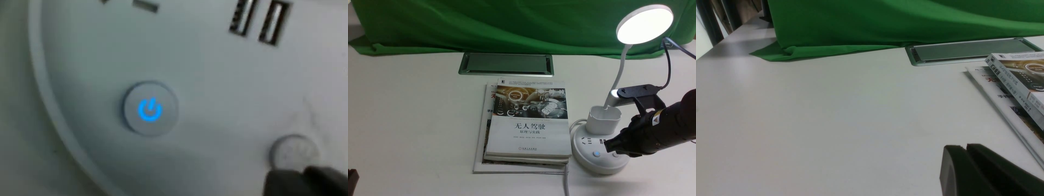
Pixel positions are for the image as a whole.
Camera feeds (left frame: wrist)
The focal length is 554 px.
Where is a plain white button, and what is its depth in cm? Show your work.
Location: (293, 152)
Opposite edges: (269, 152), (320, 152)
Span in pixels = 320 − 269 = 51 px
Real span ≈ 1.4 cm
Depth = focal length × real span / span in pixels = 554 × 1.4 / 51 = 15.2 cm
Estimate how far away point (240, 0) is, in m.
0.157
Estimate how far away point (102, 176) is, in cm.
16.4
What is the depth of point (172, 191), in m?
0.160
